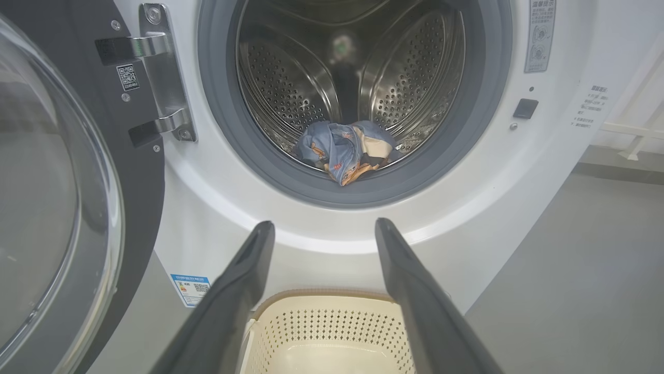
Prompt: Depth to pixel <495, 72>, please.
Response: 253 millimetres

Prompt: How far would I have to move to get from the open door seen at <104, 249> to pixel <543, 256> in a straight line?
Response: 934 millimetres

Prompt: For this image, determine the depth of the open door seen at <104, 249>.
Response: 153 millimetres

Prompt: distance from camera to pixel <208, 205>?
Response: 330 millimetres

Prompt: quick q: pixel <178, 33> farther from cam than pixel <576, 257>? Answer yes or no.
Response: no

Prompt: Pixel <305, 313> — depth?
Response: 428 millimetres

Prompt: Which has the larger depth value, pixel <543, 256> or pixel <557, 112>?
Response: pixel <543, 256>

